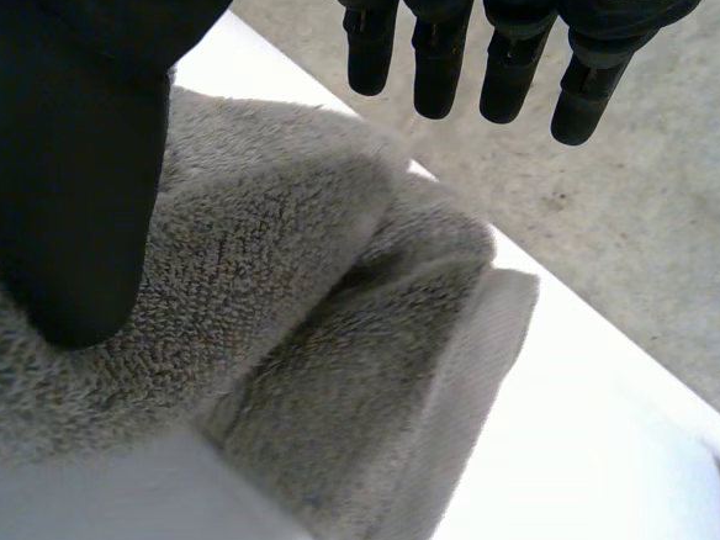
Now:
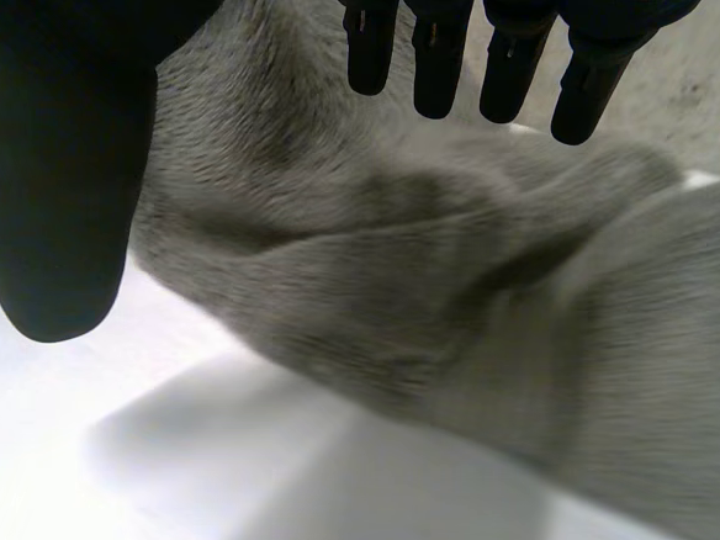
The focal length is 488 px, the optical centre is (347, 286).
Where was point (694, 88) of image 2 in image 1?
[562, 196]
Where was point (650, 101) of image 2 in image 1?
[527, 192]
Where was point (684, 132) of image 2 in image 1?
[543, 229]
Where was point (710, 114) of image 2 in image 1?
[565, 222]
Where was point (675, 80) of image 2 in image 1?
[550, 183]
